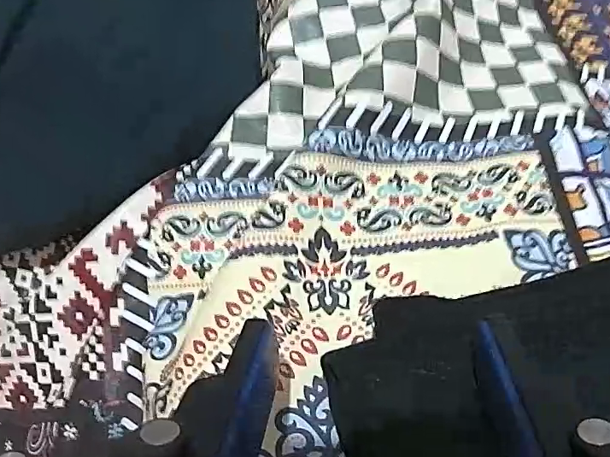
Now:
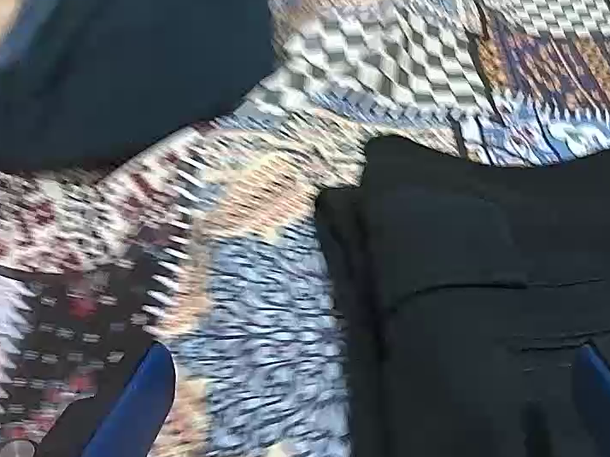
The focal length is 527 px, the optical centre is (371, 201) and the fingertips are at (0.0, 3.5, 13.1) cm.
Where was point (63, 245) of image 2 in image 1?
[10, 373]
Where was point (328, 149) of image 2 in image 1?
[344, 228]
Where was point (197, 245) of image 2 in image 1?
[156, 412]
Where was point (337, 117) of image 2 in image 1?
[354, 165]
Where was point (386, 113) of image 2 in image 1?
[434, 140]
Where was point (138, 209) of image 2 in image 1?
[90, 322]
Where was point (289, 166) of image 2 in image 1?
[278, 279]
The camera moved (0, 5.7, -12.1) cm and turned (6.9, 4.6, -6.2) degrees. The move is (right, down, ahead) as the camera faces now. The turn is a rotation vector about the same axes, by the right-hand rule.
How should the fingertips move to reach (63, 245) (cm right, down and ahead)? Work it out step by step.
Match in image 1: (10, 373)
Lens distortion: too large to triangulate
Depth ≈ 29.4 cm
Right of the camera ≈ -19.7 cm
Down from the camera ≈ 2.8 cm
Offset = (right, down, depth) - fingertips = (-19.7, 2.8, 29.4) - (0.0, 3.5, 13.1) = (-19.7, -0.7, 16.3) cm
Is that point where the fingertips would close? no
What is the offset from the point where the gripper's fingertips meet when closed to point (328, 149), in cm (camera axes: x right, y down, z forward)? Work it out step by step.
Match in image 1: (344, 228)
Lens distortion: small
With the camera's turn undone = (344, 228) rotated by (-6.9, -4.6, 6.2) degrees = (294, 287)
Shift in y = 287 - 149 = 138 px
Pixels from centre = 287 - 201 = 86 px
Depth = (focal length × move down - pixels from centre × move ahead) / shift = (527 × 5.7 - 86 × (-12.1)) / 138 = (3003.9 - (-1040.6)) / 138 = 4044.5 / 138 = 29.3 cm
Right of the camera = (x - centre x) × depth / focal length = (328 - 371) × 29.3 / 527 = -2.4 cm
Down from the camera = (y - centre y) × depth / focal length = (149 - 201) × 29.3 / 527 = -2.9 cm
Offset = (right, down, depth) - fingertips = (-2.4, -2.9, 29.3) - (0.0, 3.5, 13.1) = (-2.4, -6.4, 16.2) cm
Is that point where the fingertips would close? no
